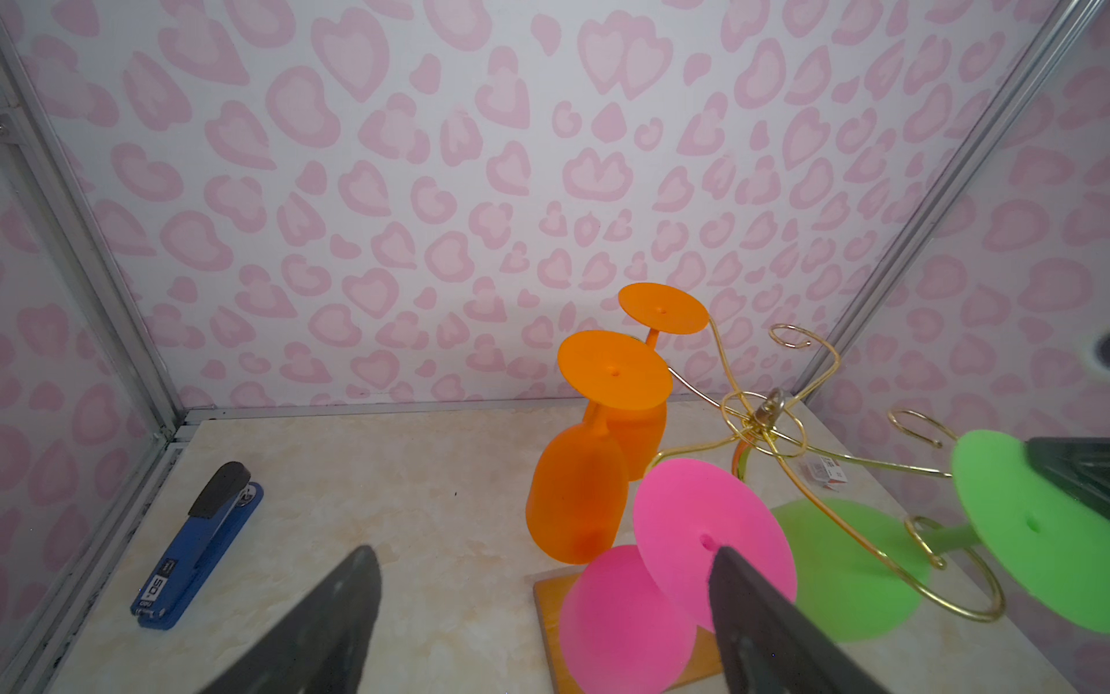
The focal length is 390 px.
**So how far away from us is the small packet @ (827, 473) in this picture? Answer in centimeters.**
It's 66.1 centimeters away.

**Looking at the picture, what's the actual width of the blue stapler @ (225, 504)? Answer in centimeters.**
I'd put it at 5.1 centimeters.

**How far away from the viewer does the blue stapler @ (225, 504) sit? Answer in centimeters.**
I'd estimate 43.6 centimeters.

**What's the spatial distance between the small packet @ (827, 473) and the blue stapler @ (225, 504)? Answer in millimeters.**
Looks like 875 millimeters.

